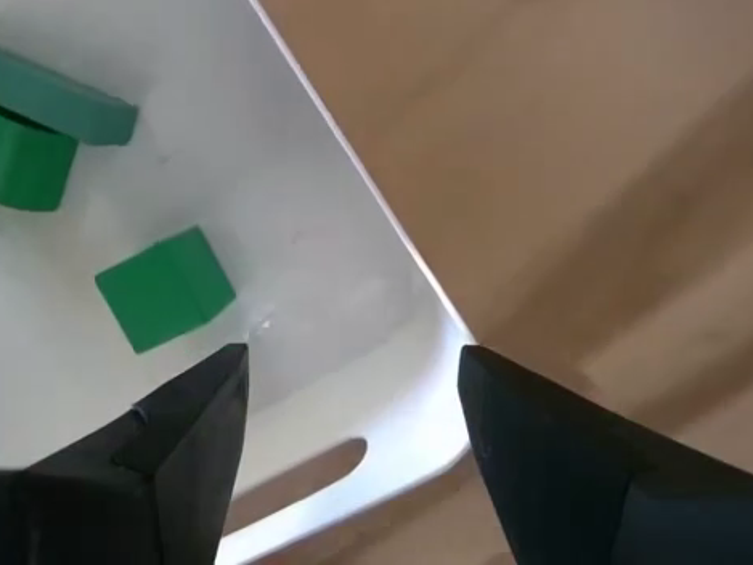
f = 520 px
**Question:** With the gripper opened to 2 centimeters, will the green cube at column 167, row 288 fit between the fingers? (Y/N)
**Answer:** N

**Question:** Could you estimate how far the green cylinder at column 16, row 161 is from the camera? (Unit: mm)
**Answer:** approx. 180 millimeters

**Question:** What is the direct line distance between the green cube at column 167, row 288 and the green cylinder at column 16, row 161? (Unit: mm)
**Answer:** approx. 68 millimeters

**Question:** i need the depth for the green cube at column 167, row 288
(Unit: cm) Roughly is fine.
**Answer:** approx. 18 centimeters

